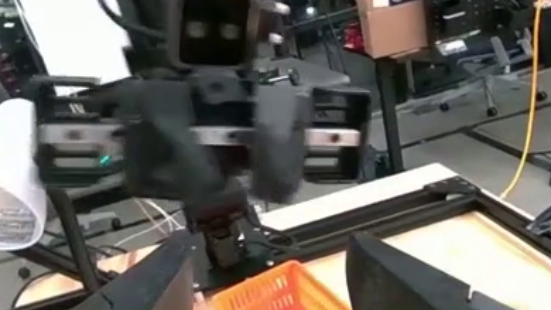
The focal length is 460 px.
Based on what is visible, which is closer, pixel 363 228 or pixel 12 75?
pixel 363 228

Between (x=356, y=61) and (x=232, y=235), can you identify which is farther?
(x=356, y=61)

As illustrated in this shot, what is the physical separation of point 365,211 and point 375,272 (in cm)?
64.7

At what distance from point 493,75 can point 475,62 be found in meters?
0.17

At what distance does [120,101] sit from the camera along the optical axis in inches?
8.74

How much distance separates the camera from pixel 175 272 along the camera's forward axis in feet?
0.26

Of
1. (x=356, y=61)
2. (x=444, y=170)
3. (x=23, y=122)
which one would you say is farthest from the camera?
(x=356, y=61)

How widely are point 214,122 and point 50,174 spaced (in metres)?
0.09

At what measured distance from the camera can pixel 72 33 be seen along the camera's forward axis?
2.89 m

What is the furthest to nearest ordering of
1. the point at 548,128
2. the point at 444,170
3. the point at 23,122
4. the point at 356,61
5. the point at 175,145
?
the point at 356,61, the point at 548,128, the point at 444,170, the point at 23,122, the point at 175,145

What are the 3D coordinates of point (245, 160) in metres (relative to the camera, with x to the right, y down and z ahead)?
(-0.018, 0.003, 0.258)

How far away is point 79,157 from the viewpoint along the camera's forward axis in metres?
0.24

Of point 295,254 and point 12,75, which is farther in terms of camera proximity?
point 12,75

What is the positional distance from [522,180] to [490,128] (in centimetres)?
83.3

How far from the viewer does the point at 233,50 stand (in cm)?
26.4

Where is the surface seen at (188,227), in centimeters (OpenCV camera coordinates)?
(-12.0, 9.9, 61.6)

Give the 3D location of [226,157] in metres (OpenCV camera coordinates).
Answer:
(-0.028, 0.002, 0.258)

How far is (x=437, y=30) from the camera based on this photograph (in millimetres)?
2253

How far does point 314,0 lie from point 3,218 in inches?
131.99

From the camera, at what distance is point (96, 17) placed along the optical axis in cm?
290.1

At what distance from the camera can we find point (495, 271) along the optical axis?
55.5 cm

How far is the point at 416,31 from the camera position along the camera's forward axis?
91.20 inches

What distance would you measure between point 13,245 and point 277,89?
0.35 meters
